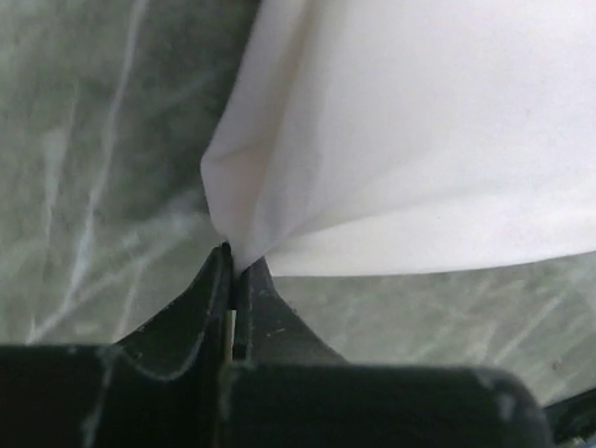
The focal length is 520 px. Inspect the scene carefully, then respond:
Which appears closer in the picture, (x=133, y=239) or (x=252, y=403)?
(x=252, y=403)

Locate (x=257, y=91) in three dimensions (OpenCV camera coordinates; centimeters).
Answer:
(-1.1, -3.6, 13.6)

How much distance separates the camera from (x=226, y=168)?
0.142 m

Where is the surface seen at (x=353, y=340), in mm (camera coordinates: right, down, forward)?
(27, 56, 254)

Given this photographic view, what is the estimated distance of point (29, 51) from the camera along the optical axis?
4.41 inches

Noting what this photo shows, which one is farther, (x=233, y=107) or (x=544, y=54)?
(x=544, y=54)

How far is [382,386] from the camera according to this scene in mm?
34

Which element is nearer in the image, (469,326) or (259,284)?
(259,284)

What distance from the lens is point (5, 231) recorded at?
138 millimetres

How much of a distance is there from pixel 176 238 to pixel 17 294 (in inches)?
2.03

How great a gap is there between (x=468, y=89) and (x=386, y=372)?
14.2 centimetres

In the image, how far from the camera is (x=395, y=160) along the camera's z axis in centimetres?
16.1

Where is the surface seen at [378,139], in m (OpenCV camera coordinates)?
(0.024, -0.025, 0.155)

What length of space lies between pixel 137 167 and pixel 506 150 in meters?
0.123

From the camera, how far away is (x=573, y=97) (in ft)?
0.591

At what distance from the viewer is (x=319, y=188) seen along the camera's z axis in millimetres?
153

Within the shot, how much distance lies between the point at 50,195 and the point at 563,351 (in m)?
0.373

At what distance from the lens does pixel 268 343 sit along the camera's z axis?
0.083 meters

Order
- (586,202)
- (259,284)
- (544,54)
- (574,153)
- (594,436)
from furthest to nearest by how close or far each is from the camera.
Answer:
(594,436) → (586,202) → (574,153) → (544,54) → (259,284)

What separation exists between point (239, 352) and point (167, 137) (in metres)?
0.080

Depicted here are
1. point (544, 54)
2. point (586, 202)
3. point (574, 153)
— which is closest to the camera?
point (544, 54)

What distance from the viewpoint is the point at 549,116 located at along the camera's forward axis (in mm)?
180

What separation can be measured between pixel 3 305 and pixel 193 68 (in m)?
0.094
